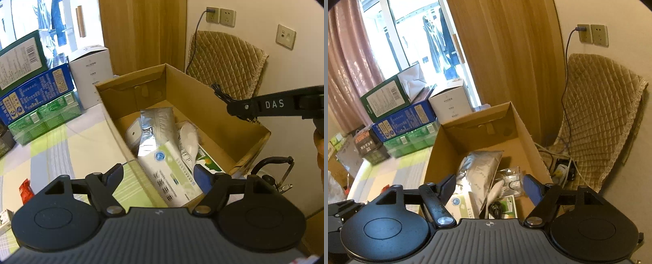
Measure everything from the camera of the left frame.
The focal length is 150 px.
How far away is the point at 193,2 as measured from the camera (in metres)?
0.602

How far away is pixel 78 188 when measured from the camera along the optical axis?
81 mm

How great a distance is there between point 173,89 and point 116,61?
36.4 centimetres

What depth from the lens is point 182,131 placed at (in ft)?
1.112

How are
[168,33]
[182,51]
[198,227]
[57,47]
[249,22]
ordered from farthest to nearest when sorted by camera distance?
[57,47], [182,51], [168,33], [249,22], [198,227]

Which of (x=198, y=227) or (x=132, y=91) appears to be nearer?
(x=198, y=227)

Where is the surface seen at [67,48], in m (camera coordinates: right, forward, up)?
(-1.123, 1.408, 0.996)

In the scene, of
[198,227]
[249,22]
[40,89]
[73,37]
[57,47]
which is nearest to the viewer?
[198,227]

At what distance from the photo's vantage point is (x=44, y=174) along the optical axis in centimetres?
30.1

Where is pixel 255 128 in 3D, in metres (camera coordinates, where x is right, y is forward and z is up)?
(0.176, 0.238, 0.002)

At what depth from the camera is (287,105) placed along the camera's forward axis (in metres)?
0.082

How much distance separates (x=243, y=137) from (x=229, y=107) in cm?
12.2

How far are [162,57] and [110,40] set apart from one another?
328 millimetres

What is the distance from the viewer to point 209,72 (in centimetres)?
70.9

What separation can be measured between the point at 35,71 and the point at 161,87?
0.386 metres

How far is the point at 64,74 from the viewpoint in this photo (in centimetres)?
35.3

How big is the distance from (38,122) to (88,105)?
18.8 centimetres

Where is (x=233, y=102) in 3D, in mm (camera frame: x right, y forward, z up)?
(98, 180, 35)

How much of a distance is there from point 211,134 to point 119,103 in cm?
26.1

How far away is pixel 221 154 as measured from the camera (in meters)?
0.343

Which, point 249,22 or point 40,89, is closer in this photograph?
point 40,89

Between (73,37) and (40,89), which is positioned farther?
(73,37)

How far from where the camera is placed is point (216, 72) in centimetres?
67.9
